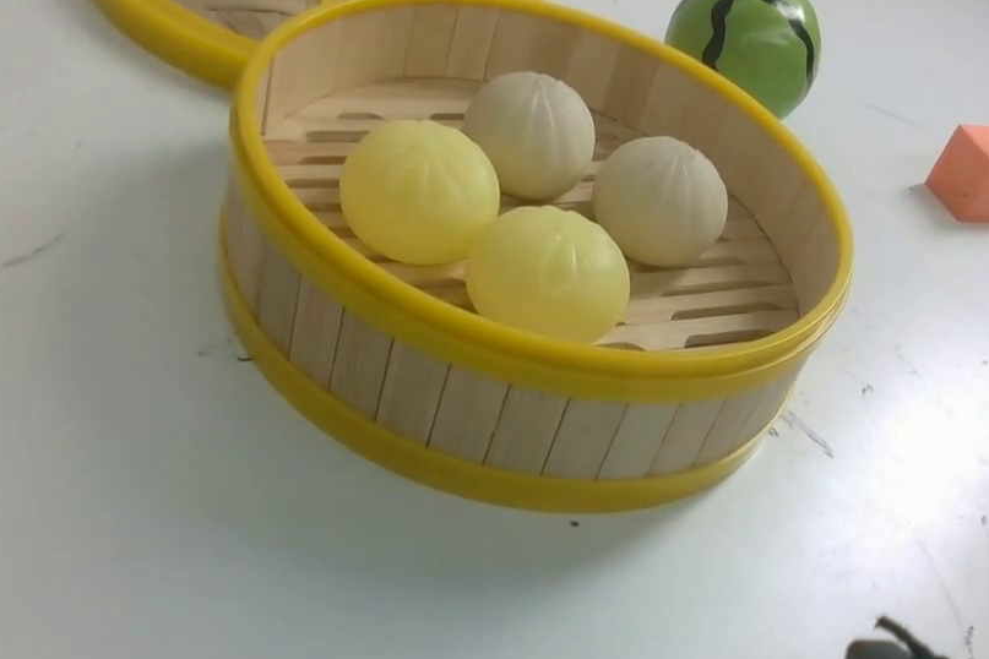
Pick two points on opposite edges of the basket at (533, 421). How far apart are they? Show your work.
Real size ≈ 19.4 cm
Opposite edges: (232, 158), (811, 351)
Size in the image = √((811 − 232)² + (351 − 158)²) = 610 px
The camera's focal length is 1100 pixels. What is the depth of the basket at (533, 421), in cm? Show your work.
Distance from the camera = focal length × real size ÷ size in the image = 1100 × 19.4 ÷ 610 = 35.0 cm
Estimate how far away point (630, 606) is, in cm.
34.4
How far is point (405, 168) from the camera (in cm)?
36.3
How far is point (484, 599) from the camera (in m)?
0.330
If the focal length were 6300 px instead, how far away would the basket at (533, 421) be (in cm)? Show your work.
Distance from the camera = focal length × real size ÷ size in the image = 6300 × 19.4 ÷ 610 = 200.4 cm
